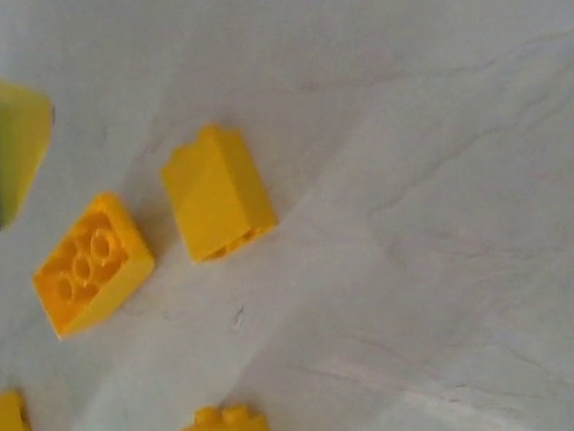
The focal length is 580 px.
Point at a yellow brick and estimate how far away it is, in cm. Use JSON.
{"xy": [213, 184], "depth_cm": 20.0}
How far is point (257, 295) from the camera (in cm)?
21.5
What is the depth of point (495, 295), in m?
0.17
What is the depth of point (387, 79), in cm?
17.8
